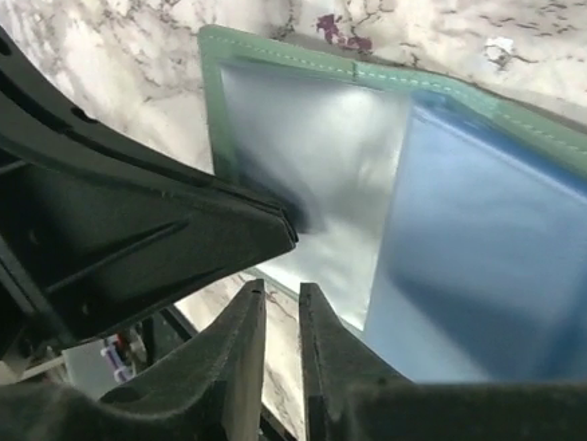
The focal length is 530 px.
Say the depth of point [81, 12]. 0.342 m
What's the straight distance from point [239, 18] over to point [394, 56]? 0.081 m
What's the camera's distance to point [144, 375]? 0.084 m
In terms of depth, which comes first from the camera: point [369, 204] or point [161, 8]? Point [369, 204]
Quick one: depth of point [394, 56]? 0.151 m
Would you say point [467, 288] or point [239, 18] is farther from the camera? Point [239, 18]
In the actual world, point [369, 204] is how far from point [144, 375]? 0.103 m
